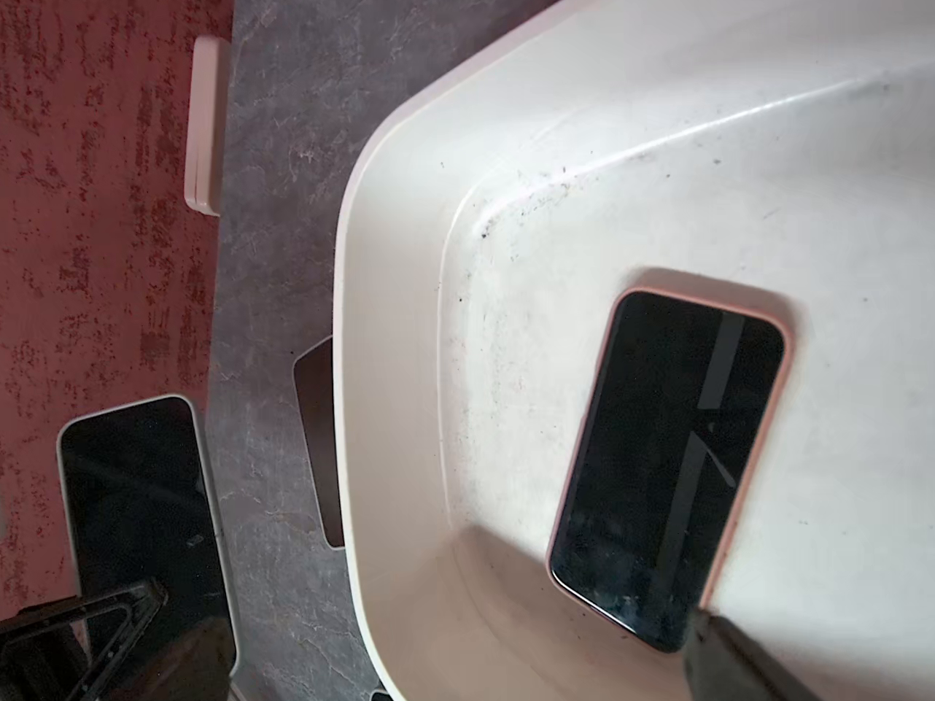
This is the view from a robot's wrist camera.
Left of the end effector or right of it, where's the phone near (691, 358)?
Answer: right
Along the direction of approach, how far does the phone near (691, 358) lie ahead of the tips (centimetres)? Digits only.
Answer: 14.1
